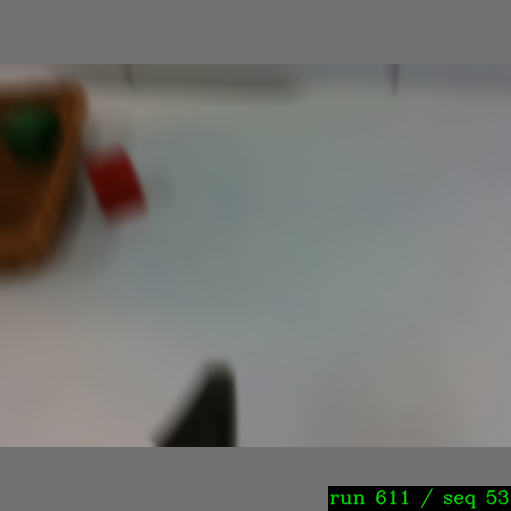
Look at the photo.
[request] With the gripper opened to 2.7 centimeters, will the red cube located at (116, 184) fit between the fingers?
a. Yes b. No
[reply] b
